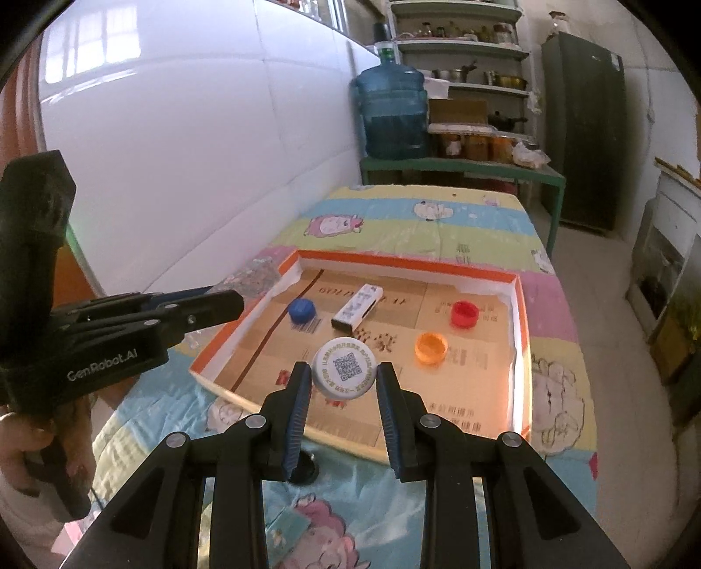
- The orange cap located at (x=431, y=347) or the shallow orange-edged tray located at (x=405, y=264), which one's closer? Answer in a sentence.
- Between the orange cap located at (x=431, y=347) and the shallow orange-edged tray located at (x=405, y=264), the nearer to the camera turns out to be the orange cap.
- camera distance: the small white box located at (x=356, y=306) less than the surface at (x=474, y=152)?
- yep
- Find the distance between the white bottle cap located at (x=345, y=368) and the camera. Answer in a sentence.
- The distance between the camera and the white bottle cap located at (x=345, y=368) comes out to 11.8 cm.
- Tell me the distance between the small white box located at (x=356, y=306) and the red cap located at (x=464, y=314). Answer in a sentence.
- Measured point to point, the small white box located at (x=356, y=306) and the red cap located at (x=464, y=314) are 11.7 cm apart.
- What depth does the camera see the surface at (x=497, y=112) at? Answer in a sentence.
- As far as I can tell, the surface at (x=497, y=112) is 146.3 cm from the camera.
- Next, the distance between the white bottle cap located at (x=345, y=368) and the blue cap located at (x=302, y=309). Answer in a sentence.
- The distance from the white bottle cap located at (x=345, y=368) to the blue cap located at (x=302, y=309) is 18.2 cm.
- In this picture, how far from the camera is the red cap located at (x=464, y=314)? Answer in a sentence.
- The z-distance from the camera to the red cap located at (x=464, y=314) is 26.8 cm.
